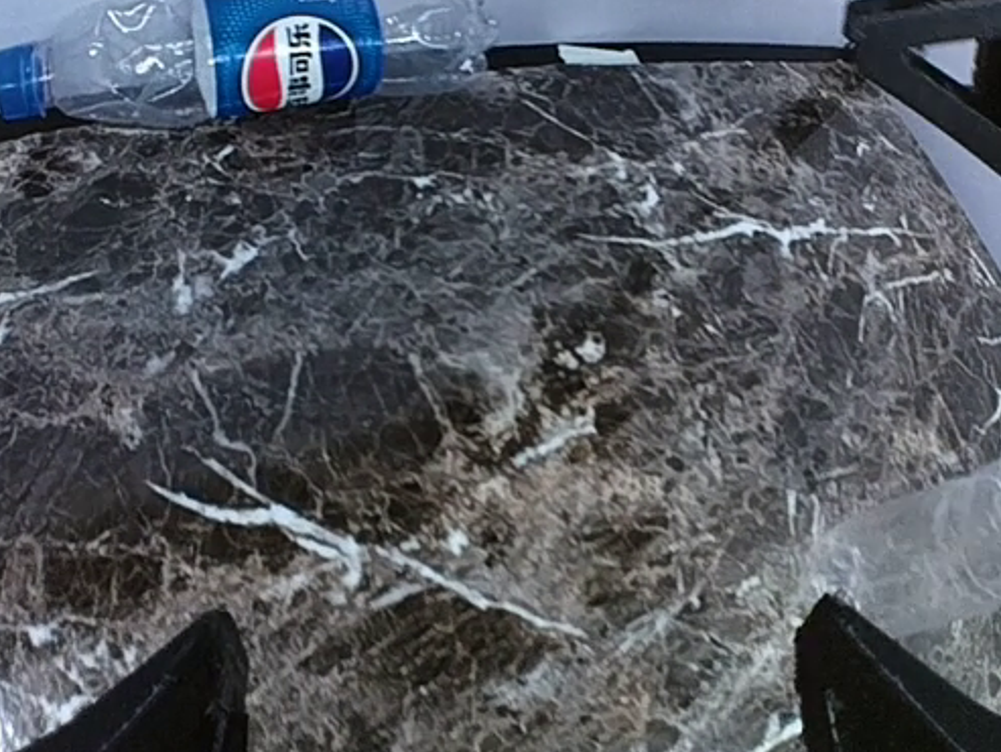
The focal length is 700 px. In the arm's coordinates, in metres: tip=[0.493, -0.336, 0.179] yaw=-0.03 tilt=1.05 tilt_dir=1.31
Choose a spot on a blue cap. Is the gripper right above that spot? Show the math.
Blue cap: at (19, 66)
Where the gripper would land: (355, 669)
Offset right in the image ≈ -0.175 m
Offset up in the image ≈ 0.192 m
Image right, in the arm's axes = (cos(yaw), sin(yaw)) = (cos(-0.03), sin(-0.03)) = (1.000, -0.030)
Image up, in the arm's axes = (-sin(yaw), cos(yaw)) = (0.030, 1.000)
Move = offset right * image right + offset up * image up = -0.175 * (1.000, -0.030) + 0.192 * (0.030, 1.000) = (-0.169, 0.197) m
New position = tip + move = (0.493, -0.336) + (-0.169, 0.197) = (0.324, -0.139) m
Length of the move = sqrt((-0.169)^2 + 0.197^2) = 0.260 m
Lined up (within 0.02 m)? 0.260 >= 0.02, so no
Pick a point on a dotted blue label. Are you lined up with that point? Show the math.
Dotted blue label: at (297, 43)
Where the gripper would land: (355, 669)
Offset right in the image ≈ -0.061 m
Offset up in the image ≈ 0.230 m
Image right, in the arm's axes = (cos(yaw), sin(yaw)) = (cos(-0.03), sin(-0.03)) = (1.000, -0.030)
Image up, in the arm's axes = (-sin(yaw), cos(yaw)) = (0.030, 1.000)
Move = offset right * image right + offset up * image up = -0.061 * (1.000, -0.030) + 0.230 * (0.030, 1.000) = (-0.054, 0.232) m
New position = tip + move = (0.493, -0.336) + (-0.054, 0.232) = (0.439, -0.104) m
Length of the move = sqrt((-0.054)^2 + 0.232^2) = 0.238 m
Lined up (within 0.02 m)? 0.238 >= 0.02, so no
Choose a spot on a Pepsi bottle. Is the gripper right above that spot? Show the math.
Pepsi bottle: at (167, 59)
Where the gripper would land: (355, 669)
Offset right in the image ≈ -0.111 m
Offset up in the image ≈ 0.205 m
Image right, in the arm's axes = (cos(yaw), sin(yaw)) = (cos(-0.03), sin(-0.03)) = (1.000, -0.030)
Image up, in the arm's axes = (-sin(yaw), cos(yaw)) = (0.030, 1.000)
Move = offset right * image right + offset up * image up = -0.111 * (1.000, -0.030) + 0.205 * (0.030, 1.000) = (-0.105, 0.208) m
New position = tip + move = (0.493, -0.336) + (-0.105, 0.208) = (0.388, -0.128) m
Length of the move = sqrt((-0.105)^2 + 0.208^2) = 0.233 m
Lined up (within 0.02 m)? 0.233 >= 0.02, so no
